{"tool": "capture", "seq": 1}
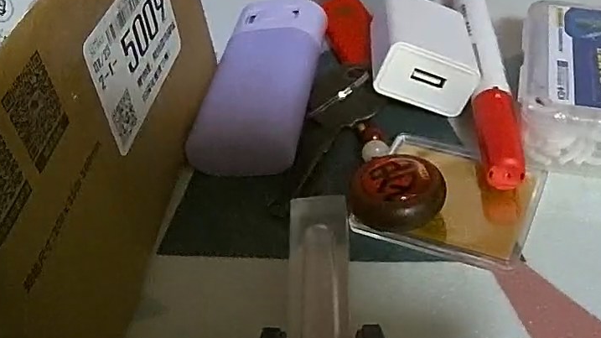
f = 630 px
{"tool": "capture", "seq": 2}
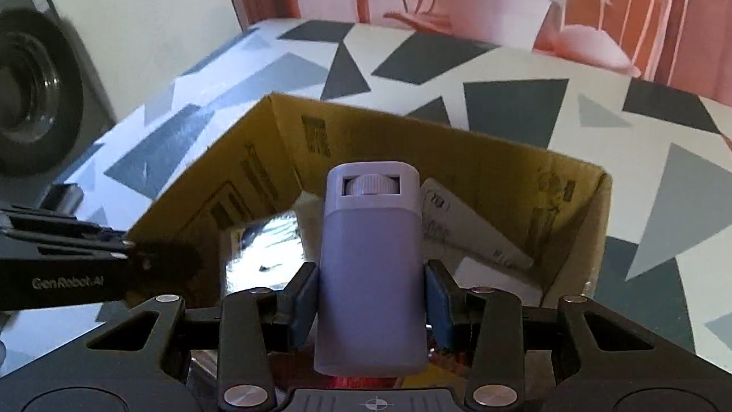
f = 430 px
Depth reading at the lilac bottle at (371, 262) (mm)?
126 mm
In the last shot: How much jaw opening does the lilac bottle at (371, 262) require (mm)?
32 mm
